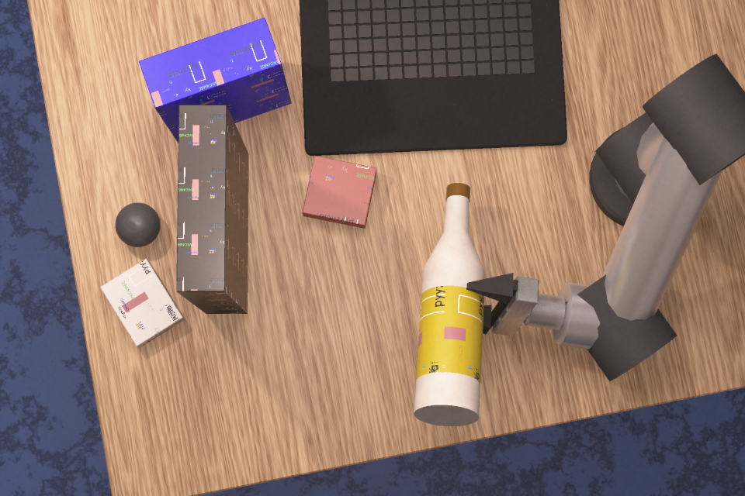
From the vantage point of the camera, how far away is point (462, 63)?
193.6 cm

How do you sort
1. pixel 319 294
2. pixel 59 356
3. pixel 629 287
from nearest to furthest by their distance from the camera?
pixel 629 287
pixel 319 294
pixel 59 356

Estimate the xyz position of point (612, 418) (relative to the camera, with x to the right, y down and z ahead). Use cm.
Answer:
(42.1, 30.0, 262.0)

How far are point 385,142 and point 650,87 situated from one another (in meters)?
0.353

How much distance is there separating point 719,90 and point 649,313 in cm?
30.0

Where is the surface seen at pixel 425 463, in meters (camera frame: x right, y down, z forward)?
(0.093, 0.377, 2.611)

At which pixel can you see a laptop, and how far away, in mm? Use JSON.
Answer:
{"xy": [431, 75], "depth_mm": 1933}

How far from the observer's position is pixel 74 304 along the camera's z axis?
104.35 inches

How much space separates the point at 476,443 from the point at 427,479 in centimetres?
10.7

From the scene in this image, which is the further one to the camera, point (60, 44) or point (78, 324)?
point (78, 324)

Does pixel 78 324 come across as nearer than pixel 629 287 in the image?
No

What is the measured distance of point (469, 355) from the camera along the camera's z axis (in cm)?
174.8

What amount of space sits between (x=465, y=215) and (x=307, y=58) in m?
0.300

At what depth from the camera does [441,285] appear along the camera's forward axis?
1.782m

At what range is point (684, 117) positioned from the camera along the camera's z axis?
64.64 inches

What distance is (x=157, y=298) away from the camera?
6.177ft

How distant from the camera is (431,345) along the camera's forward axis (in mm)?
1755

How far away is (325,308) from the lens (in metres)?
1.908
